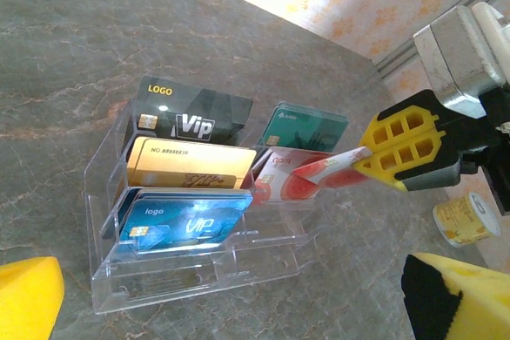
left/right distance from the fingertips to the gold card at (160,162)
[A] right: 43 mm
[B] left: 43 mm
B
Find: distance between gripper tips and the black VIP card at (172,110).
[A] 136 mm
[B] 83 mm
A
With 55 mm more along my pointing direction, would I still be short of the gold card at (160,162)?
[A] No
[B] Yes
B
